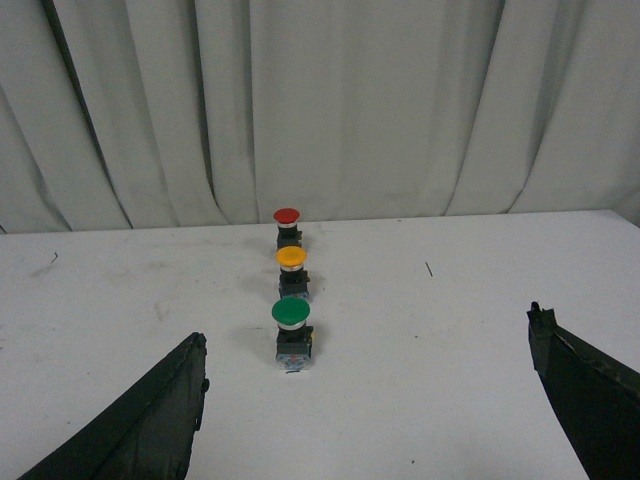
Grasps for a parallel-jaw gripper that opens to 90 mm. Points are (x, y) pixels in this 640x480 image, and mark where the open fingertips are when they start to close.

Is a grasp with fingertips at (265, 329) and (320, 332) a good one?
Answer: Yes

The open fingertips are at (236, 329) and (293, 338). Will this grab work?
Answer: No

